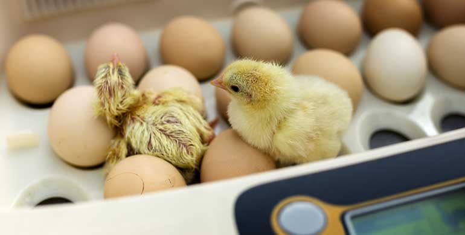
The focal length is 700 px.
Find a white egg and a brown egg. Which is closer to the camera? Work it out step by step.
White egg: pixel (395, 65), depth ≈ 49.8 cm
Brown egg: pixel (141, 177), depth ≈ 39.9 cm
Depths: 39.9 < 49.8
Closer: brown egg
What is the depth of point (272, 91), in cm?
42.0
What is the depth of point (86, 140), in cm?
44.2
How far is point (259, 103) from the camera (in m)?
0.422
